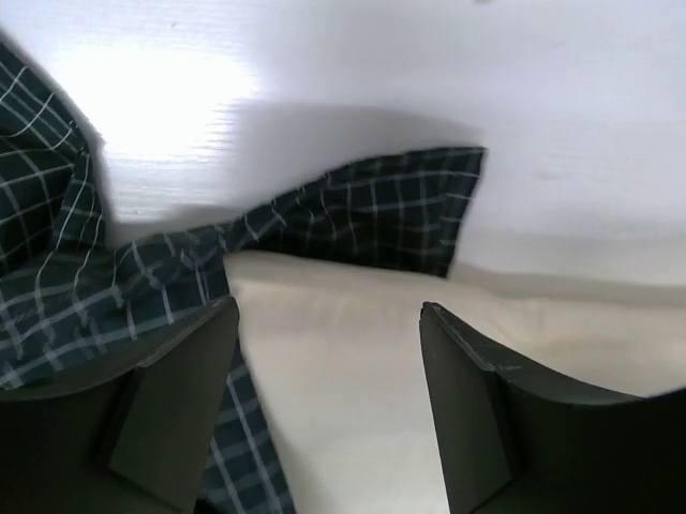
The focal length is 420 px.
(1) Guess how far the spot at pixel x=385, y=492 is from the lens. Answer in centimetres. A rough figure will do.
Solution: Approximately 23 centimetres.
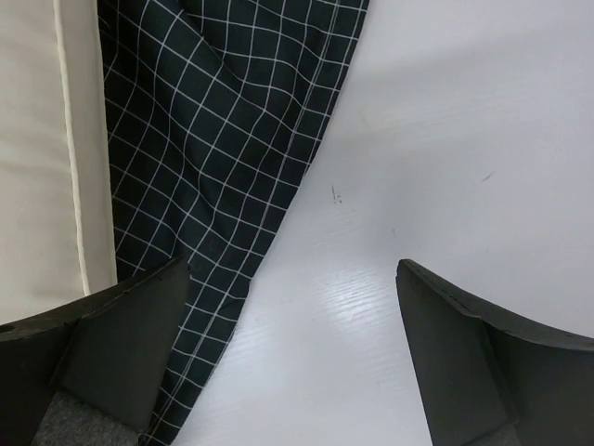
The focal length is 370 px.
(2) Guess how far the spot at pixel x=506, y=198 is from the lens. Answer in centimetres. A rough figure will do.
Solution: Approximately 29 centimetres.
